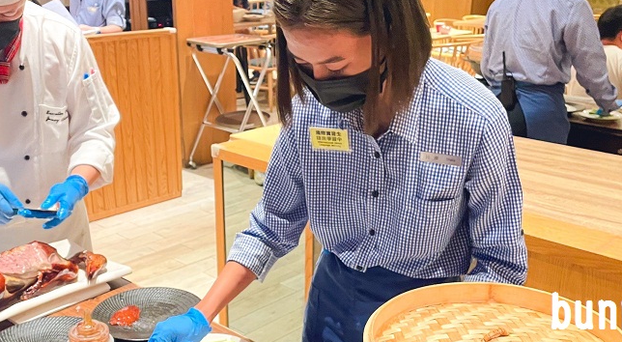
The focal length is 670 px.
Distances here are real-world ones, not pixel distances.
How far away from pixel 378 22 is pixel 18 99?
46.0 inches

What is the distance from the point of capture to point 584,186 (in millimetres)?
2170

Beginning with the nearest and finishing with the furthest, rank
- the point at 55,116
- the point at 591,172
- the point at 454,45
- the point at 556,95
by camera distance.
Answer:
1. the point at 55,116
2. the point at 591,172
3. the point at 556,95
4. the point at 454,45

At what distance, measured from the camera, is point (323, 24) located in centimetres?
104

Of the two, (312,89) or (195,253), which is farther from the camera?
(195,253)

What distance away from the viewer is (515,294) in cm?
95

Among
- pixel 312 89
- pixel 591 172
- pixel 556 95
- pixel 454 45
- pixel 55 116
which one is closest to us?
pixel 312 89

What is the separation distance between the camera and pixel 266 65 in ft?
18.1

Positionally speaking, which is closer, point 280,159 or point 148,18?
point 280,159

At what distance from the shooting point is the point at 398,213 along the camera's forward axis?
123 cm

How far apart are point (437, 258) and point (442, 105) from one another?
0.97 ft

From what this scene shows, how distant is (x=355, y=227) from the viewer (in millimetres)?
1302

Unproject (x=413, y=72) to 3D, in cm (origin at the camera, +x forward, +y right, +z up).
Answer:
(110, 17, 16)

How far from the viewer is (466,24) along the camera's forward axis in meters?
6.71

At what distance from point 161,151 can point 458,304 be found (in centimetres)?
396

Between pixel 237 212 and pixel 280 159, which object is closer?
pixel 280 159

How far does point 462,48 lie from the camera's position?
621 centimetres

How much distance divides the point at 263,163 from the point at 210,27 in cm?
315

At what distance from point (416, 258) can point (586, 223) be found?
81cm

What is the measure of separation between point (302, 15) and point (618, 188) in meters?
1.51

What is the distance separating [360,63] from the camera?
3.62 ft

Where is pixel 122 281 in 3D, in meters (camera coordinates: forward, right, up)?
(1.65, -0.47, -0.28)

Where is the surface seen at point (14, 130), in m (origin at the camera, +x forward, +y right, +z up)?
(1.80, -0.82, 0.11)
